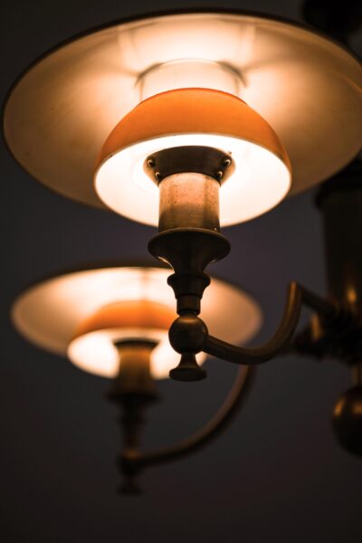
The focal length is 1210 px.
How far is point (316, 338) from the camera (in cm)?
111.5
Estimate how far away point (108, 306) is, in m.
1.205
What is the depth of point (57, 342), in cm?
130.9
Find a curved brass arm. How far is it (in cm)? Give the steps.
Position in the image: (279, 335)
Edge pixels: (223, 358), (326, 300)
Size in the image = sqrt((326 - 223)**2 + (358 - 300)**2) = 118 px
Physical size ~ 9.5 cm
Depth = focal length * physical size / size in the image = 1210 * 9.5 / 118 = 97.4 cm
